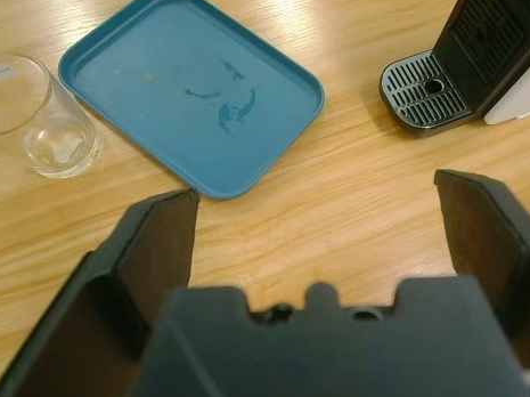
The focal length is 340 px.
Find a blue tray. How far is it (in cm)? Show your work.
Position in the image: (190, 84)
Edge pixels: (141, 147), (239, 23)
Span in the image = sqrt((239 - 141)**2 + (147 - 23)**2) = 158 px
Actual span ~ 17.2 cm
Distance = focal length * actual span / span in the image = 340 * 17.2 / 158 = 37.0 cm
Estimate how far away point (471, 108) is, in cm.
33.9
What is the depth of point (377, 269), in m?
0.31
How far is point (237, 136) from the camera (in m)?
0.34
